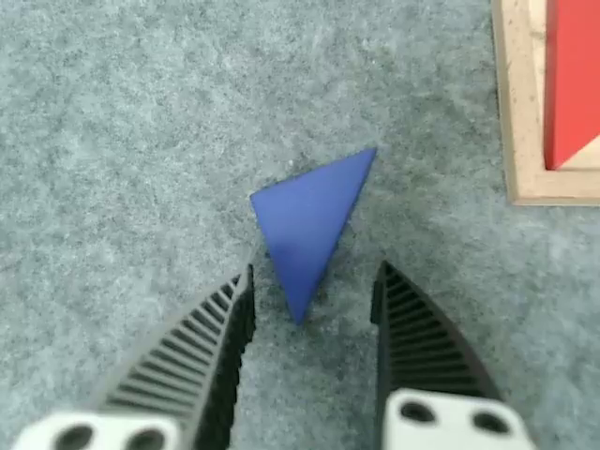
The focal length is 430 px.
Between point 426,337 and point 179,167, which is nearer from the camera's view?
point 426,337

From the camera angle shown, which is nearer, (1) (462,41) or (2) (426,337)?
(2) (426,337)

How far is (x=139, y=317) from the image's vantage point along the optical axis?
0.132 m

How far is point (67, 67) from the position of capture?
0.459 feet

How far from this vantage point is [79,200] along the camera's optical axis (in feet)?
0.446

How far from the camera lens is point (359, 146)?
0.136 meters

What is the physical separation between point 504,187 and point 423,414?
0.274ft

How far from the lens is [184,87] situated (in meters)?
0.139

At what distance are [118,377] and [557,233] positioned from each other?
0.129 m

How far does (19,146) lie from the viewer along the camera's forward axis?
13.8cm

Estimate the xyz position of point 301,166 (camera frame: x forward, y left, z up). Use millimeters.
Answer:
(135, -4, 17)

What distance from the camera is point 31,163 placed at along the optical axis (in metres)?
0.137

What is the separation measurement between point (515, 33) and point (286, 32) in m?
0.072

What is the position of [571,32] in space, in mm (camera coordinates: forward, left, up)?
(132, -87, 58)

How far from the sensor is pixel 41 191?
0.137m

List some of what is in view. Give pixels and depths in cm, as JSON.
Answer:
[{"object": "dark blue triangle", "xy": [309, 226], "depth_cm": 12.6}]

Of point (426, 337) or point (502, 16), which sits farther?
point (502, 16)

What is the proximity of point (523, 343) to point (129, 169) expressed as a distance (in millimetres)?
133
